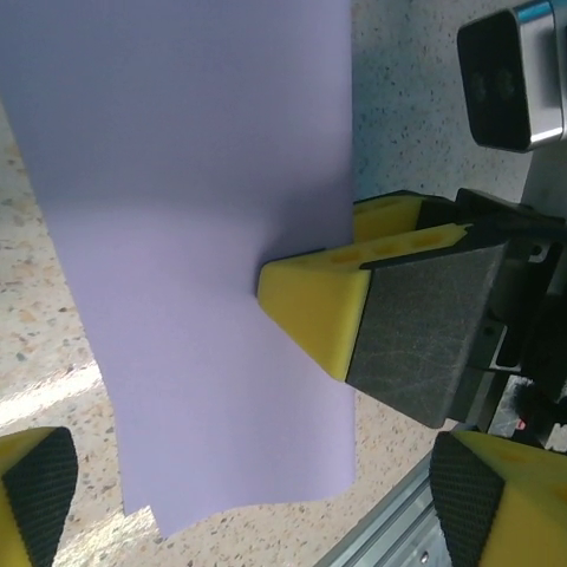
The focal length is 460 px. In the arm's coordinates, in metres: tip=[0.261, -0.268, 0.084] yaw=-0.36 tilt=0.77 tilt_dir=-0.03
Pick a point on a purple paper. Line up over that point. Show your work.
Purple paper: at (181, 129)
Where the gripper would land: (98, 349)
Gap right in the image ≈ 0.026 m
Gap up in the image ≈ 0.067 m
Image right, in the arm's axes = (cos(yaw), sin(yaw)) = (cos(-0.36), sin(-0.36)) = (0.936, -0.352)
Image up, in the arm's axes = (-sin(yaw), cos(yaw)) = (0.352, 0.936)
Move = gap right × image right + gap up × image up = 0.026 × (0.936, -0.352) + 0.067 × (0.352, 0.936) = (0.048, 0.054) m
Target = tip + move = (0.261, -0.268) + (0.048, 0.054) = (0.309, -0.214) m
Length of the move = √(0.048² + 0.054²) = 0.072 m
Lined up before the move (within 0.02 m)? 0.072 ≥ 0.02, so no
